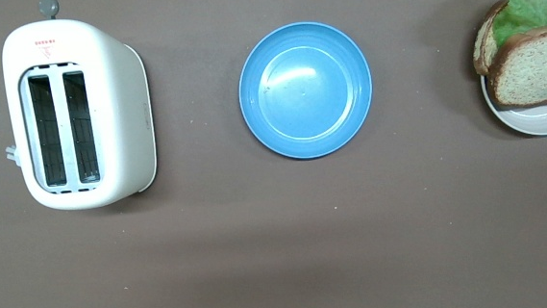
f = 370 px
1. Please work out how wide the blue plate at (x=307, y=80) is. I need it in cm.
20 cm
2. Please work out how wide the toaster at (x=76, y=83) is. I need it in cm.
18 cm
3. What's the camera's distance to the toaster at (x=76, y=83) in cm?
45 cm
